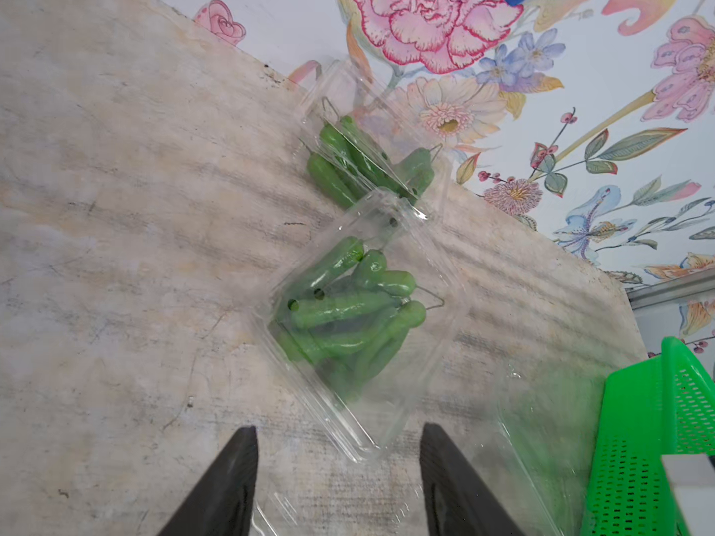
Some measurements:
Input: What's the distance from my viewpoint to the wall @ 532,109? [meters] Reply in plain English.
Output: It's about 0.401 m away.
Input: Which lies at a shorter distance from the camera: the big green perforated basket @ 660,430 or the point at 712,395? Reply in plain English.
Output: That's the big green perforated basket @ 660,430.
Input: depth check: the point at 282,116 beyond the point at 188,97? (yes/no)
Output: Yes
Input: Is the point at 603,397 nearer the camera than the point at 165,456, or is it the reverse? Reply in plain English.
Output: It's the point at 165,456.
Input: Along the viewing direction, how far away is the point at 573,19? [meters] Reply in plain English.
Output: That's 0.320 m.
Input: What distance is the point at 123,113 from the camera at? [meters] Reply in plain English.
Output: That's 0.256 m.
